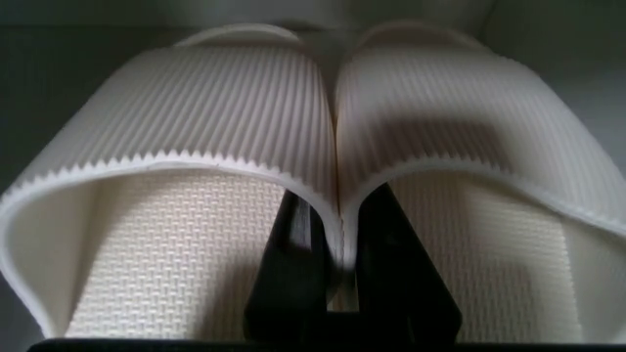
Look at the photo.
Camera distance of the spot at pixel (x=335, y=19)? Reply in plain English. The estimated depth of the spot at pixel (x=335, y=19) from the camera is 21.9 cm.
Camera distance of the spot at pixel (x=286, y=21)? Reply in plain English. The estimated depth of the spot at pixel (x=286, y=21) from the camera is 22.0 cm.
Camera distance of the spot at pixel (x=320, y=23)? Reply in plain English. The estimated depth of the spot at pixel (x=320, y=23) from the camera is 22.2 cm.
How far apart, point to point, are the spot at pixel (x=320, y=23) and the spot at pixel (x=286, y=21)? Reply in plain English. The spot at pixel (x=320, y=23) and the spot at pixel (x=286, y=21) sit about 2.4 cm from each other.
